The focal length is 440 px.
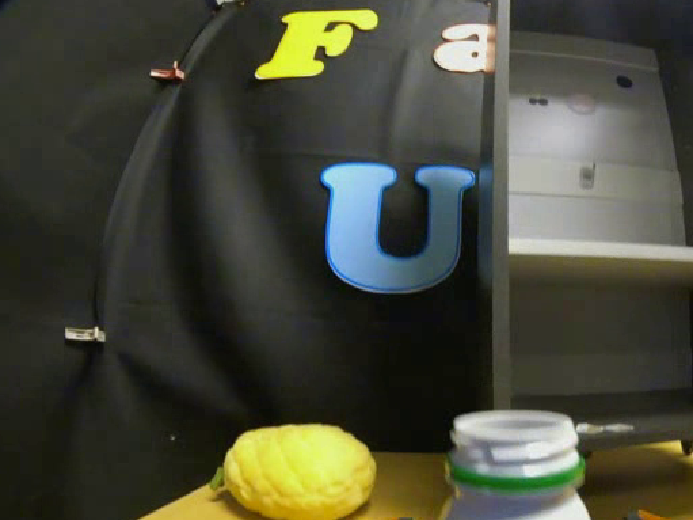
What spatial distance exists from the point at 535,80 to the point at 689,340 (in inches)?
24.58

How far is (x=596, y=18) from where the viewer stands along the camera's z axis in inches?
25.32

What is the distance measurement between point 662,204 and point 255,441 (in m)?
0.767

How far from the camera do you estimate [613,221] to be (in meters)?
0.623

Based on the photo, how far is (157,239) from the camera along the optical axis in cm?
96.5

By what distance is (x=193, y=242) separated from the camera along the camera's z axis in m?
0.946

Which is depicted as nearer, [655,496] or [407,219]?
[655,496]

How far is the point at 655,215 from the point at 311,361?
72.2 centimetres

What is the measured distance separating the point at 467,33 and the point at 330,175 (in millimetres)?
617

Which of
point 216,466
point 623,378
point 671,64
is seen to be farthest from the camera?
point 216,466

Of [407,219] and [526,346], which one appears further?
[407,219]

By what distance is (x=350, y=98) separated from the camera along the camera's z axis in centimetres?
99.1

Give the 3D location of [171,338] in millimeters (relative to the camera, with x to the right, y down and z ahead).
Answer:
(-402, 173, 903)

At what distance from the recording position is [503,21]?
44.5cm

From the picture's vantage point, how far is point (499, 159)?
39.9 centimetres

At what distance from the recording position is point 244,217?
36.96 inches

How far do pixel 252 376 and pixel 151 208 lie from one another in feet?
1.698

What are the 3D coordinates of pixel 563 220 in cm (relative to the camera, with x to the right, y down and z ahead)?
(35.1, -8.2, 64.9)

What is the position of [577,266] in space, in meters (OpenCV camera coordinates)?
(0.247, 0.004, 0.421)

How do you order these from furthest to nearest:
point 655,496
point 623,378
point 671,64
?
point 671,64 → point 623,378 → point 655,496

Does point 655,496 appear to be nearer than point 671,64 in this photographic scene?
Yes

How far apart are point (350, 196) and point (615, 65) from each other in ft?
2.086

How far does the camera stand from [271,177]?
95.4 cm
